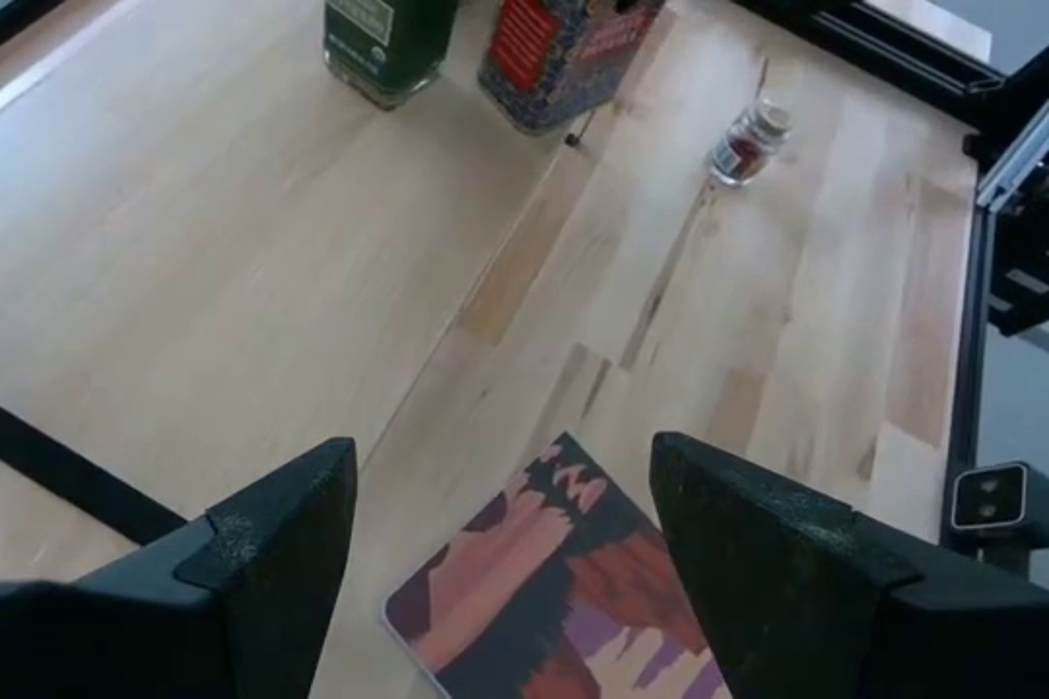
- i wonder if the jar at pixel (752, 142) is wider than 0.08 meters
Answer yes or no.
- no
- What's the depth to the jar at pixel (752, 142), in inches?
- 19.1 inches
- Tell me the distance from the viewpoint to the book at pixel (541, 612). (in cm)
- 33.8 centimeters
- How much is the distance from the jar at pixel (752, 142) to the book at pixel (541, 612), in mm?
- 387 millimeters
